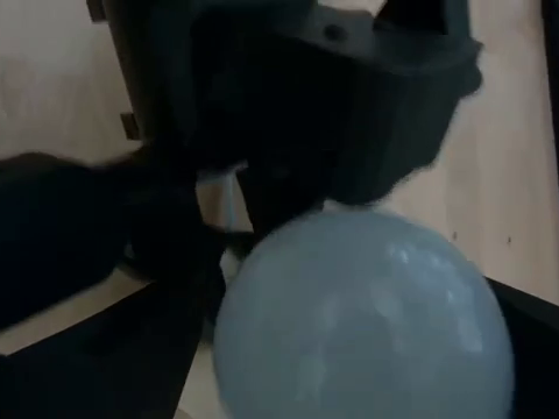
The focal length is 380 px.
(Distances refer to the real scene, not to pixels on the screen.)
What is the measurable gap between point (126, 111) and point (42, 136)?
0.041 m

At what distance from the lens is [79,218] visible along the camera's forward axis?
82mm

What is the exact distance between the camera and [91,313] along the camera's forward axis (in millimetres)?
178

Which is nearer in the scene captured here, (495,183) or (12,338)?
(12,338)

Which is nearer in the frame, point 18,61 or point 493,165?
point 18,61

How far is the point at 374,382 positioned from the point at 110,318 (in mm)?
49

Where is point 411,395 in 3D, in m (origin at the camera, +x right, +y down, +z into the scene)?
(0.022, 0.031, 0.062)

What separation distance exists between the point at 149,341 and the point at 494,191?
335 millimetres

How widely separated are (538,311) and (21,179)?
10.2 centimetres

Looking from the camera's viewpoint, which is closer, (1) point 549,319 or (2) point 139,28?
(1) point 549,319

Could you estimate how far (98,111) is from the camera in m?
0.194

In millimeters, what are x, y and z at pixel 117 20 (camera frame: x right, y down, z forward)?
(-48, -56, 113)

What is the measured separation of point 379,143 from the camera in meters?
0.081

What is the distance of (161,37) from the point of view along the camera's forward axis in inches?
4.10

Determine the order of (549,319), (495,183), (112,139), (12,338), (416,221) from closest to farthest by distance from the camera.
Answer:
(549,319) < (12,338) < (112,139) < (416,221) < (495,183)

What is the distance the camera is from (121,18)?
0.110 m

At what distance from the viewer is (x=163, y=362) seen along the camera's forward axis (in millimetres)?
76

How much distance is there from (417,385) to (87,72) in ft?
0.672

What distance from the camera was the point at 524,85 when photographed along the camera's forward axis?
0.374 m

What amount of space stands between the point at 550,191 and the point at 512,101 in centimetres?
9.5

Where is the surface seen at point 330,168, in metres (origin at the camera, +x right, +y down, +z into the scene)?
(0.012, -0.009, 0.087)

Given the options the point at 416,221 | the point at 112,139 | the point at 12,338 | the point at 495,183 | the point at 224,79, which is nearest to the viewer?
the point at 224,79

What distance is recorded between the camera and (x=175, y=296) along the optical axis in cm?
8.1
